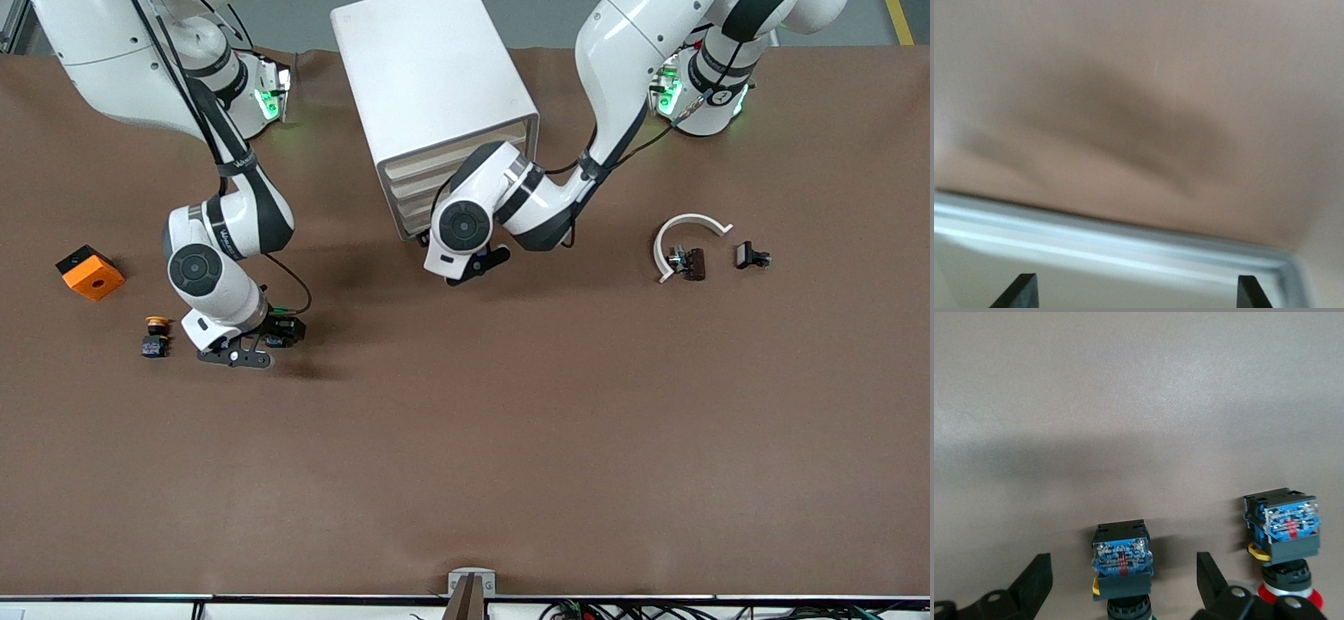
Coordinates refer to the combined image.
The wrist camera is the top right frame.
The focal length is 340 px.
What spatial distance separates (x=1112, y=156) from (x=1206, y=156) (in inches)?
2.19

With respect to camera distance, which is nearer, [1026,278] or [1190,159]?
[1026,278]

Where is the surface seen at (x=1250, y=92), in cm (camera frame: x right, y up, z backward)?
(5.5, 3.0, -16.5)

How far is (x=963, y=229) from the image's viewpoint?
0.756 ft

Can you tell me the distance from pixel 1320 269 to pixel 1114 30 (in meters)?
0.206

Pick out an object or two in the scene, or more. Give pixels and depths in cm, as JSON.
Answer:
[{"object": "drawer", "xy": [1104, 253], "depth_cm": 22.0}]

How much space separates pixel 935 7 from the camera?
0.171 metres

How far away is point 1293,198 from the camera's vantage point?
0.647 ft

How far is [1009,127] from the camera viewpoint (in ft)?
0.677

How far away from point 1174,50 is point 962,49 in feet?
0.362

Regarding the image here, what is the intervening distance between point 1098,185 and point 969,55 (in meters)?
0.102

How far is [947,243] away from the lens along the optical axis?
23.9 cm

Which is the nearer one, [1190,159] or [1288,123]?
[1288,123]

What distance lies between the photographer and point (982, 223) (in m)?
0.235

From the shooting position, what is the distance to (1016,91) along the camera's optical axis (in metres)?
0.190

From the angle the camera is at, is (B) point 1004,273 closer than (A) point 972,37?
No

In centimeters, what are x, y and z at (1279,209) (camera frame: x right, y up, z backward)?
(8.7, -3.4, -20.4)

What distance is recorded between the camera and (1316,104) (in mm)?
161
